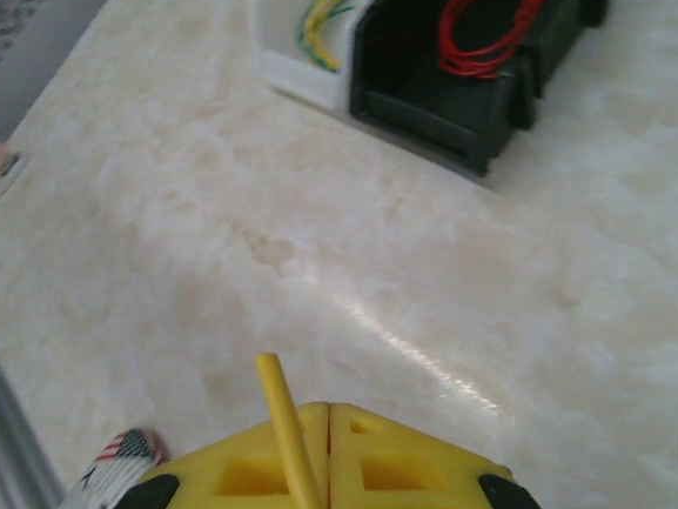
nearer to lens (the point at (213, 287) / the point at (528, 147)) = the point at (528, 147)
camera-to-point at (575, 273) distance = 283mm
the point at (7, 278) distance from viewpoint = 535mm
the point at (135, 421) depth from viewpoint = 387mm
